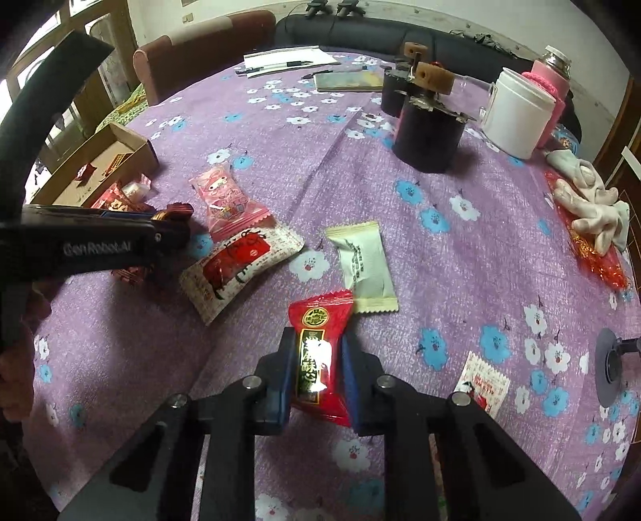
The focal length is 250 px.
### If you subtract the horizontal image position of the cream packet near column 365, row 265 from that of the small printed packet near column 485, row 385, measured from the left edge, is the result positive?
Yes

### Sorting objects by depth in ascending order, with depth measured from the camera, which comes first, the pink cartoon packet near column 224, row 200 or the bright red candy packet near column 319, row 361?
The bright red candy packet

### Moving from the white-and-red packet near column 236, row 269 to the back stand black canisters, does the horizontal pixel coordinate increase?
Yes

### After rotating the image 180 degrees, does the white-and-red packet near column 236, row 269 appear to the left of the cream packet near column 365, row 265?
No

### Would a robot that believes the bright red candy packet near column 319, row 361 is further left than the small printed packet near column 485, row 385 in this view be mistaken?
No

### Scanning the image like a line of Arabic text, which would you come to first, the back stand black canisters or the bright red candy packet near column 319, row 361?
The back stand black canisters

